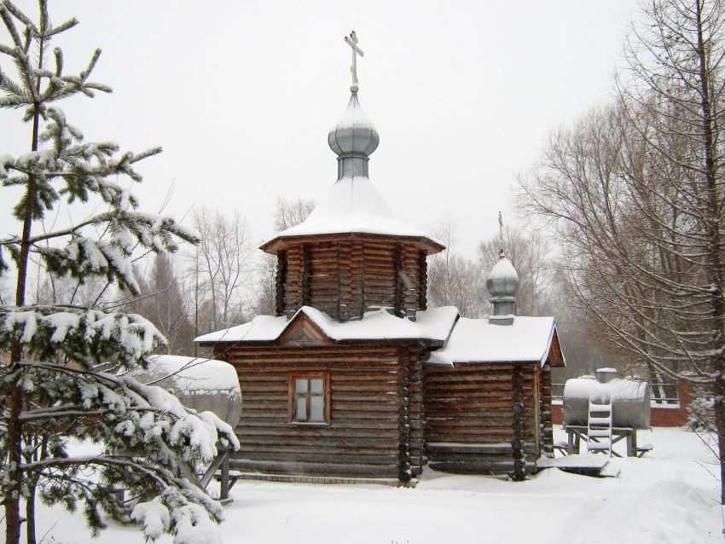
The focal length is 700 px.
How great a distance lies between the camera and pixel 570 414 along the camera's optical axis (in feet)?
72.2

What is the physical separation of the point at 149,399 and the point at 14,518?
4.69ft

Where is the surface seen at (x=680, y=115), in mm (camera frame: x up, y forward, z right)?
(2676, 11922, 5432)

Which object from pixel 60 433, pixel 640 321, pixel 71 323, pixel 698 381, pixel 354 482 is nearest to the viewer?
pixel 71 323

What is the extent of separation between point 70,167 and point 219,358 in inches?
482

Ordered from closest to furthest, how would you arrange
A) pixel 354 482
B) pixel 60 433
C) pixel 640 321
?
pixel 60 433, pixel 640 321, pixel 354 482

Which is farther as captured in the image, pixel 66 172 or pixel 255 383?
pixel 255 383

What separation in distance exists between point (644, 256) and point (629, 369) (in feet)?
63.2

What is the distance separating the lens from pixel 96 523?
5945mm

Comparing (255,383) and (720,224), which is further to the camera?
(255,383)

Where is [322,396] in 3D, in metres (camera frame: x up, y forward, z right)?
(-2.99, 16.67, -0.95)

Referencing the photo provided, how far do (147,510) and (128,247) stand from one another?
209cm

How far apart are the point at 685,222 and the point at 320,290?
8719 millimetres

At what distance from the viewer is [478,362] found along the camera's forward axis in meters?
17.0

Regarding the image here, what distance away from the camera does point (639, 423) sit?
70.4ft

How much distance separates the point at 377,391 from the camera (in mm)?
16219

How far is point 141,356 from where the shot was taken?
17.9 ft

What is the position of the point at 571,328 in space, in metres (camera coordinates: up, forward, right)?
(-5.07, 62.28, 18.70)

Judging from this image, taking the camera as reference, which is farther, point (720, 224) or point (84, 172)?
point (720, 224)

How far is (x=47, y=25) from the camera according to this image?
5941mm

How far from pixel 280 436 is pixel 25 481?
11.4 meters

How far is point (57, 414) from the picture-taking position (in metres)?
5.71

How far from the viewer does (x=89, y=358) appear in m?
6.54
